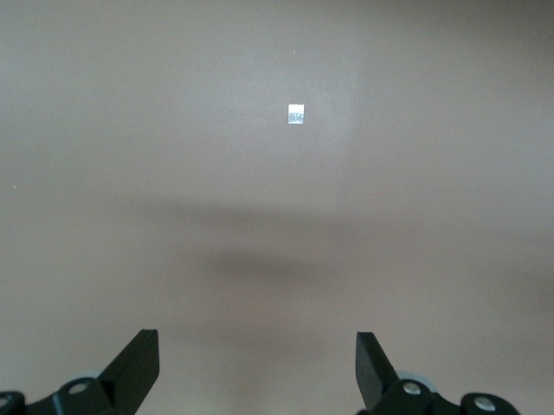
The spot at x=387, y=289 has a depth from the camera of 0.599 m.
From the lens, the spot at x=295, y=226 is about 0.572 m away.
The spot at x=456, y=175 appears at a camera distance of 0.556 m.
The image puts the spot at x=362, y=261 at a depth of 0.587 m.
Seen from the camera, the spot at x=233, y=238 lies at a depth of 0.574 m.
